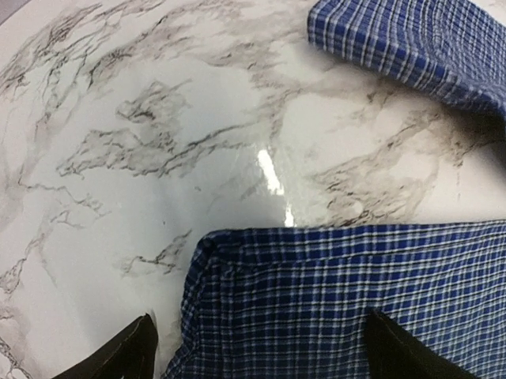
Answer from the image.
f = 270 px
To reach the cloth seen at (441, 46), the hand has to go right.
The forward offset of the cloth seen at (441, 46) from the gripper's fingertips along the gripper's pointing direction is 6.0 centimeters.
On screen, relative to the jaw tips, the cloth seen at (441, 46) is higher.
